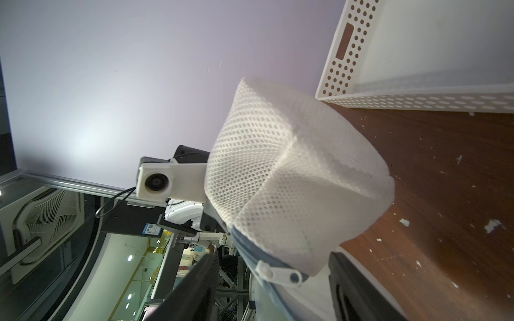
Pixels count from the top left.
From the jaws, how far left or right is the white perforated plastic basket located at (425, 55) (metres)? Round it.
0.23 m right
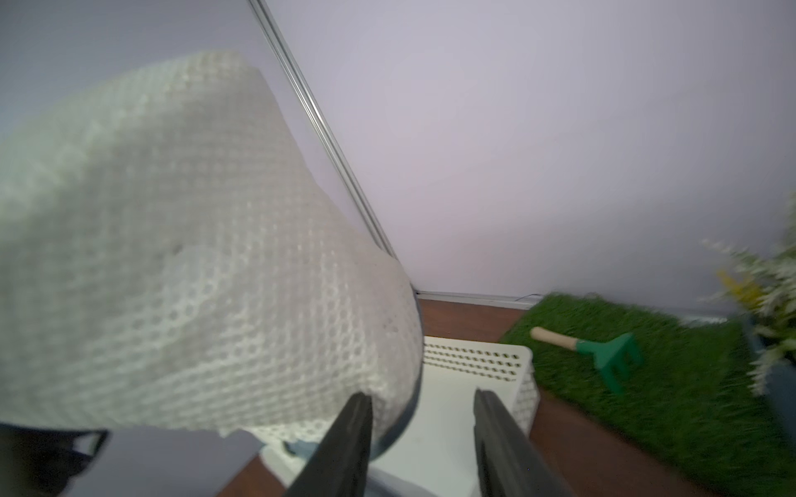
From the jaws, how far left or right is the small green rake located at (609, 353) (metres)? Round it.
0.25 m right
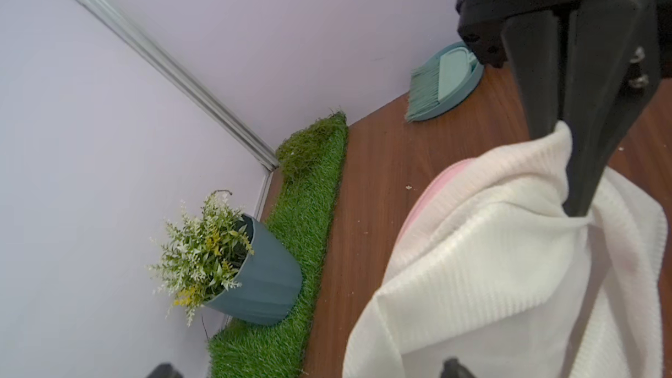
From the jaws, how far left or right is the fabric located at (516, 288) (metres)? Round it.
0.07 m right
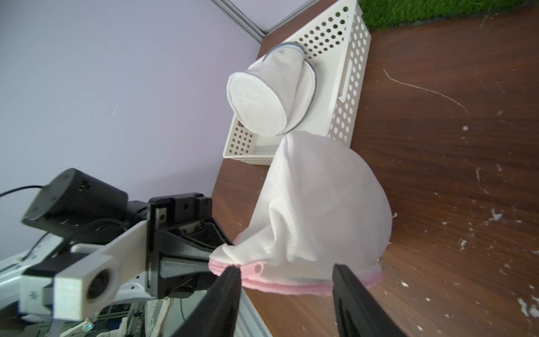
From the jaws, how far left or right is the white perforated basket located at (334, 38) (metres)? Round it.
0.11 m right
